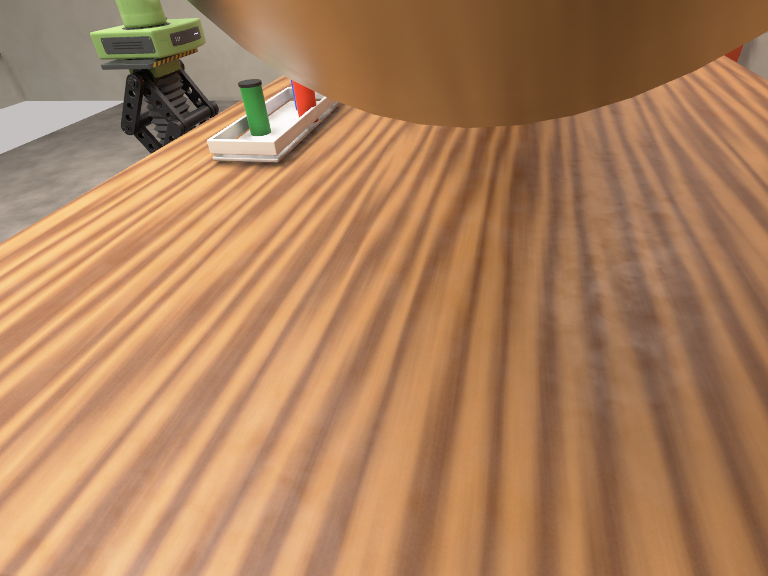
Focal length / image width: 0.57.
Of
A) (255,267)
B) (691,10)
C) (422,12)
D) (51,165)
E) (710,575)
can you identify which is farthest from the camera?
(51,165)

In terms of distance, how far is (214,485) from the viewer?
43.7 centimetres

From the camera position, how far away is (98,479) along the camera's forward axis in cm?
45.0

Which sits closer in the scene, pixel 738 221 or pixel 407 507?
pixel 407 507

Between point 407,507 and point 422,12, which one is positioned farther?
point 407,507

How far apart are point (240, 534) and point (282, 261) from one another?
44.0 centimetres

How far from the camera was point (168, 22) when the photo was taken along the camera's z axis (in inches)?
60.77

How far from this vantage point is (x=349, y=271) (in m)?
0.71

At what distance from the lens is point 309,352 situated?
57.4 centimetres

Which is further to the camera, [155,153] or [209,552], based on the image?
[155,153]

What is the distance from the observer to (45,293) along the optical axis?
0.72 m

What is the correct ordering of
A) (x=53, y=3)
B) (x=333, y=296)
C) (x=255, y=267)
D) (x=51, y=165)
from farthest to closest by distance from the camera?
(x=53, y=3), (x=51, y=165), (x=255, y=267), (x=333, y=296)

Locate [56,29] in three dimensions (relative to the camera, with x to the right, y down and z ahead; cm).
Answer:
(-348.9, -275.4, 478.9)

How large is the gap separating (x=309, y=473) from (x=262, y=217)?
1.861ft

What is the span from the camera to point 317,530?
1.301 ft

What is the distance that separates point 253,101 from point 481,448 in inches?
41.71

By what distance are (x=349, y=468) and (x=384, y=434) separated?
51 millimetres

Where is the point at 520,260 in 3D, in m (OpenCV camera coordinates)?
(0.215, -0.043, 0.708)

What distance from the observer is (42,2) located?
4.65 meters

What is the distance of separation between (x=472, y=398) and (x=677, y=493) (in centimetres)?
20.1

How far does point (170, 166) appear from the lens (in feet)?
3.71

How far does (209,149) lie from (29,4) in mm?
5513

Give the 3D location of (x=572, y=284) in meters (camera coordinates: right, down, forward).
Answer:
(0.273, -0.005, 0.651)
